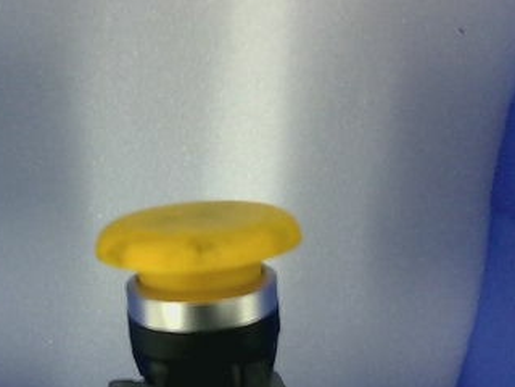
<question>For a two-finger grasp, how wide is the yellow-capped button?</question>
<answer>1.5 in</answer>
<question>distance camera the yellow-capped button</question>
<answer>5.6 in</answer>
